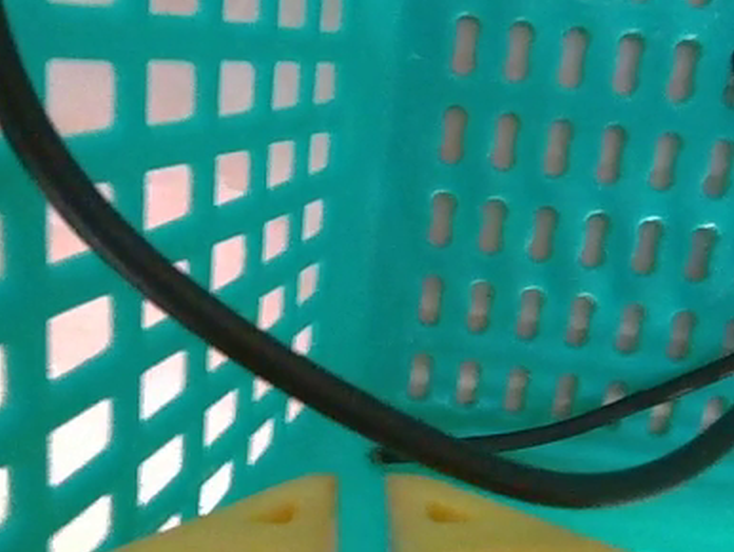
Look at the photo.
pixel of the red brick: Not visible.
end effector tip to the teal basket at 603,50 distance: 0.102 m.
